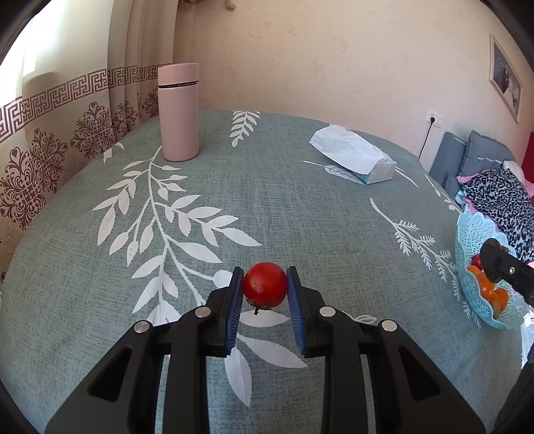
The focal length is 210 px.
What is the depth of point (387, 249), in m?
0.21
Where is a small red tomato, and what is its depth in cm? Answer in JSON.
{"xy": [266, 282], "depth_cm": 10.5}
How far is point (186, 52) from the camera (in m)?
0.66
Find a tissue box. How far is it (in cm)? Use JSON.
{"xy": [382, 171], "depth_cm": 31.3}
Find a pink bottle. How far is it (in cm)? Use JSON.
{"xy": [177, 80], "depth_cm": 21.8}
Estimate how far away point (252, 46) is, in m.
0.71
